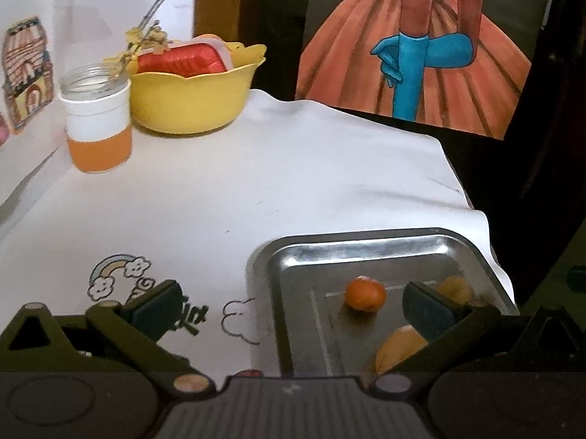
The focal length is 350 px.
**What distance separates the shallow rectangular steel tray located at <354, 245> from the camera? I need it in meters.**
0.285

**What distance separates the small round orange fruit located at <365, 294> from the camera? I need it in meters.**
0.233

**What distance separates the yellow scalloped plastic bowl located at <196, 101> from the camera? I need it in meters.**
0.375

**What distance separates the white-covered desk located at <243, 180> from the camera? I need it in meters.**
0.368

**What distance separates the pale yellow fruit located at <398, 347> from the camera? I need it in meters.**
0.186

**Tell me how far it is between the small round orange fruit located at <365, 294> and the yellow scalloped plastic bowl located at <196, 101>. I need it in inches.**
11.1

